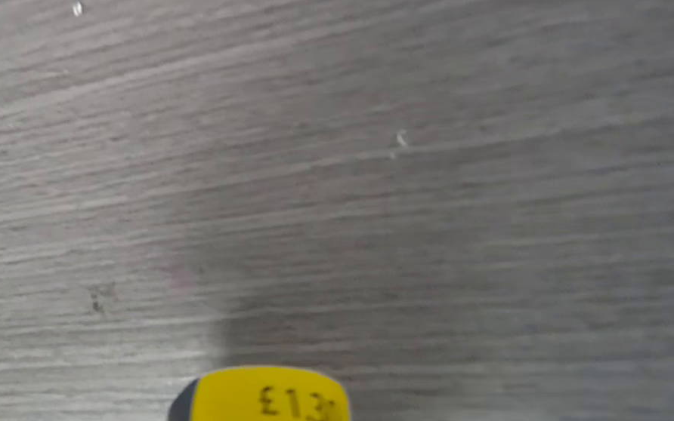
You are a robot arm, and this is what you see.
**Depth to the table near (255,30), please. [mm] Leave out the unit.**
125

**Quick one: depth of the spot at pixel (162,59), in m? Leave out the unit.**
0.126

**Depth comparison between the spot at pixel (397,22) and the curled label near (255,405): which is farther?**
spot at pixel (397,22)

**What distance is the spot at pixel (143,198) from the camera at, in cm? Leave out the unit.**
12.7

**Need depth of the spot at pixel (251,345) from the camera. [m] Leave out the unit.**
0.127

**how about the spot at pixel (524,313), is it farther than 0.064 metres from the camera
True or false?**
true

